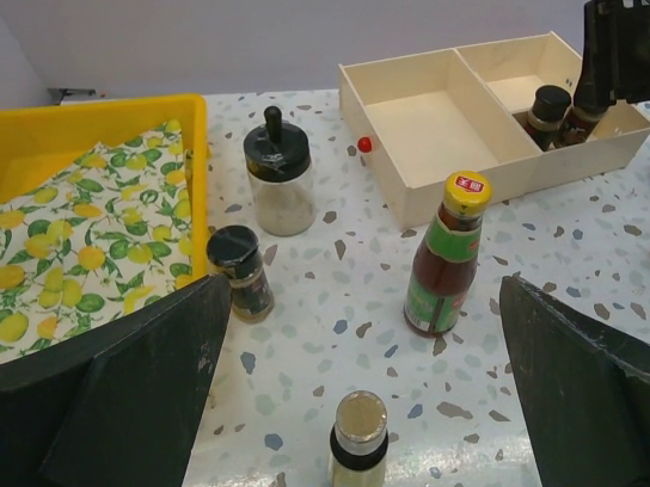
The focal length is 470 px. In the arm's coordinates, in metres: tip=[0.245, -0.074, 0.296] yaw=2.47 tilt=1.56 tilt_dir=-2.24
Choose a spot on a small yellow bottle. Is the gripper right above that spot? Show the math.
Small yellow bottle: pixel (360, 432)
Where the gripper would land: (358, 420)
Error right in the picture: about 0.001 m
Error up in the picture: about -0.007 m
Picture right, in the arm's axes = (cos(yaw), sin(yaw)) = (cos(2.47), sin(2.47)) = (-0.783, 0.622)
Picture up, in the arm's axes = (-sin(yaw), cos(yaw)) = (-0.622, -0.783)
Move = error right * picture right + error up * picture up = 0.001 * (-0.783, 0.622) + (-0.007) * (-0.622, -0.783) = (0.004, 0.006) m
Goal = tip + move = (0.245, -0.074) + (0.004, 0.006) = (0.249, -0.068) m
Length of the move = sqrt(0.004^2 + 0.006^2) = 0.007 m
Lined up (within 0.02 m)? 0.007 < 0.02, so yes
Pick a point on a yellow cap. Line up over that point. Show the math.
Yellow cap: pixel (468, 189)
Where the gripper would land: (358, 420)
Error right in the picture: about 0.068 m
Error up in the picture: about 0.137 m
Picture right, in the arm's axes = (cos(yaw), sin(yaw)) = (cos(2.47), sin(2.47)) = (-0.783, 0.622)
Picture up, in the arm's axes = (-sin(yaw), cos(yaw)) = (-0.622, -0.783)
Move = error right * picture right + error up * picture up = 0.068 * (-0.783, 0.622) + 0.137 * (-0.622, -0.783) = (-0.138, -0.065) m
Goal = tip + move = (0.245, -0.074) + (-0.138, -0.065) = (0.107, -0.139) m
Length of the move = sqrt((-0.138)^2 + (-0.065)^2) = 0.153 m
Lined up before the move (within 0.02 m)? 0.153 >= 0.02, so no
